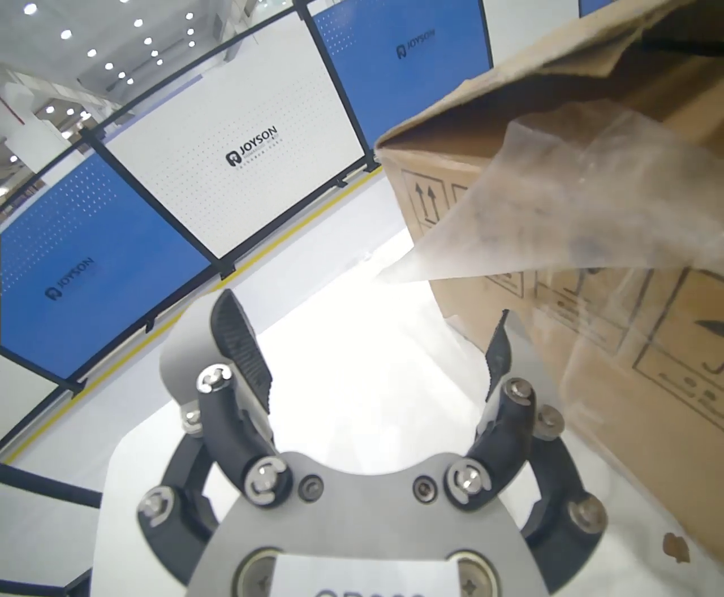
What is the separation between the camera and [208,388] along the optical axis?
0.07 m

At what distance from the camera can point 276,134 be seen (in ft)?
6.11

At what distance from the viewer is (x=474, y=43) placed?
2209mm

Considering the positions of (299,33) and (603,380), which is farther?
(299,33)

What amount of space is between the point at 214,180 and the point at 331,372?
2.05 meters

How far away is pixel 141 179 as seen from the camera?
5.231 ft

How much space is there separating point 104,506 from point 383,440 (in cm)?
34.0

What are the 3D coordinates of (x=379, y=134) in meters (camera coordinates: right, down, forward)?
(0.080, -1.375, 2.229)

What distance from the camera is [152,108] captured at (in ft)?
4.86

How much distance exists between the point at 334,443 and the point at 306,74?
228.6cm

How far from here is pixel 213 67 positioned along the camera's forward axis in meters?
1.53

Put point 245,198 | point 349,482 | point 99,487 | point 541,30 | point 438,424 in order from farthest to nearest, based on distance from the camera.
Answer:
point 541,30
point 245,198
point 99,487
point 438,424
point 349,482

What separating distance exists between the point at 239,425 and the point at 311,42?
93.98 inches

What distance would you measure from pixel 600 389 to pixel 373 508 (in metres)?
0.11

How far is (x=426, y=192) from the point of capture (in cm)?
12.7

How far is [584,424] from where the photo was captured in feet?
0.45

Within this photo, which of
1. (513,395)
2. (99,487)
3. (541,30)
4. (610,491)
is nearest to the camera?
(513,395)

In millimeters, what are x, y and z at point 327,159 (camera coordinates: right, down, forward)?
(-331, -1109, 2123)

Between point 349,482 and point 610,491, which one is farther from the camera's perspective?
point 610,491

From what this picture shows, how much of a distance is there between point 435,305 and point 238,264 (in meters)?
2.18

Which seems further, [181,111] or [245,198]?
[245,198]

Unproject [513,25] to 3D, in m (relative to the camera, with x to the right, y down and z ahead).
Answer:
(1.327, -2.541, 2.276)

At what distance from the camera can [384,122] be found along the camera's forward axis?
2.19 metres
